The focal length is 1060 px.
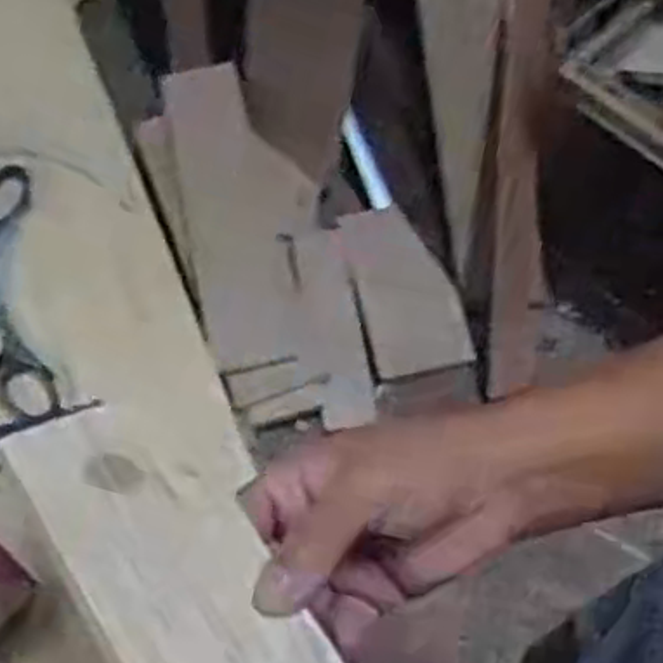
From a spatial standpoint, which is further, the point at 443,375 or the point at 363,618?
the point at 443,375

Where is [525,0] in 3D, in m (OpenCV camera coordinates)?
(0.212, -0.362, 1.167)

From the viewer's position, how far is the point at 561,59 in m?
1.217

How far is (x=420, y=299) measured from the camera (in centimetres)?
141.4

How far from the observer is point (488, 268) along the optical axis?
1406 mm

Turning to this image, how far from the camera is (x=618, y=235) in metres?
1.305

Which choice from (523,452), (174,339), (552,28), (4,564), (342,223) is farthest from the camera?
(342,223)

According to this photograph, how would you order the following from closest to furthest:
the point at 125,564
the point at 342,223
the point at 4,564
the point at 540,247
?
1. the point at 125,564
2. the point at 4,564
3. the point at 540,247
4. the point at 342,223

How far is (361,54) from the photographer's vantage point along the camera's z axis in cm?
151.9

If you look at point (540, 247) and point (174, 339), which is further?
point (540, 247)

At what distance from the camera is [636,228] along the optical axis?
50.93 inches

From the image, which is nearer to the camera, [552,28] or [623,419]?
[623,419]

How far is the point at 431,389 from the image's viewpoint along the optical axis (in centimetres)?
145.5

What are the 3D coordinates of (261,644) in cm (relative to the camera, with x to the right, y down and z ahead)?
(-2.4, 10.9, 36.5)

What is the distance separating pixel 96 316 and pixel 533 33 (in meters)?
0.753

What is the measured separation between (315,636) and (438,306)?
107.3cm

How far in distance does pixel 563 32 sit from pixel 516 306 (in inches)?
15.03

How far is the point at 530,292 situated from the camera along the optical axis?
1420 mm

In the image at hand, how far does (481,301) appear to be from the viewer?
1.431 metres

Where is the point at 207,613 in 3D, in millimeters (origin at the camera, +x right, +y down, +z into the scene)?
(-43, 98, 366)

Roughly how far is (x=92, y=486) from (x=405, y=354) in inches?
43.08

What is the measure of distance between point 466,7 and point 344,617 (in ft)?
3.077

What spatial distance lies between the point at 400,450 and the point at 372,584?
6.2cm
